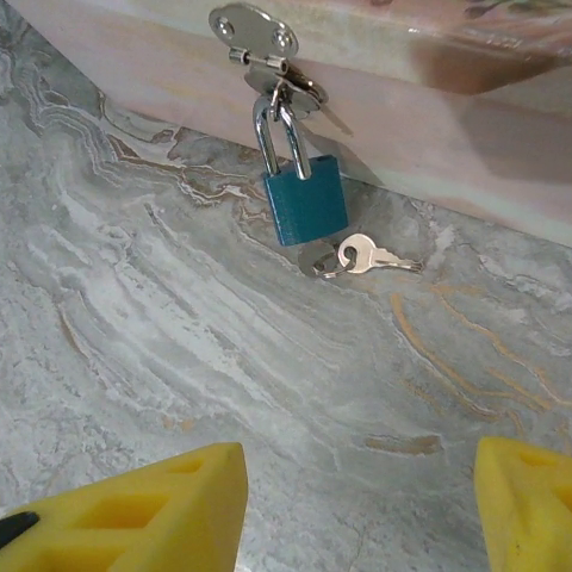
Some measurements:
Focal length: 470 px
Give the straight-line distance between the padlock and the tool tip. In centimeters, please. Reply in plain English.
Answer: The straight-line distance between the gripper tips and the padlock is 8.6cm.
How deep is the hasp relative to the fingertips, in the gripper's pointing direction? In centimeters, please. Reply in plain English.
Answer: The forward distance from the fingertips along the gripper's pointing direction to the hasp is 4.9cm.
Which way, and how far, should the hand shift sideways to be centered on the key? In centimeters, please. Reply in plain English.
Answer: The horizontal offset in the image from the tool tip to the key is 0.3cm right.
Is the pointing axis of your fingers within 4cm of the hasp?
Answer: no
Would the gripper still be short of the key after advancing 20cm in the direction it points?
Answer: no
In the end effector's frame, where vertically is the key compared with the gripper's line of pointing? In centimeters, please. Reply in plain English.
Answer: In the wrist view, the vertical jog that puts the tool tip in line with the key is 1.0cm up.
